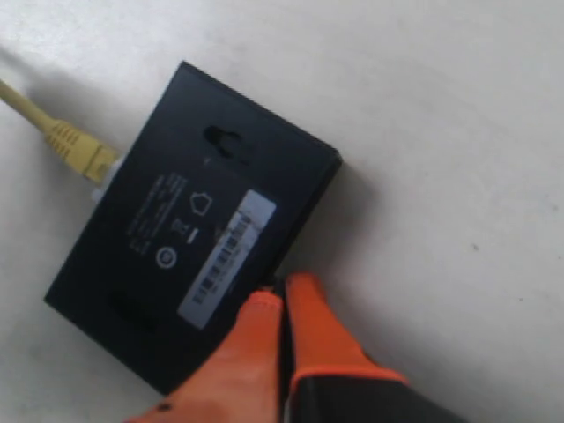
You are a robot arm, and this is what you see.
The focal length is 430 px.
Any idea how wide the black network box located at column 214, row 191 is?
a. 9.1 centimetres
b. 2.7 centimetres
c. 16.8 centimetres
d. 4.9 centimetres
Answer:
d. 4.9 centimetres
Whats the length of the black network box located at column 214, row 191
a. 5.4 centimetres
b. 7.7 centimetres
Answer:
b. 7.7 centimetres
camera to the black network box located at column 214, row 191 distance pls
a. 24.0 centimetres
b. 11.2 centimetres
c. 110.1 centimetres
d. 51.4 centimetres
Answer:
b. 11.2 centimetres
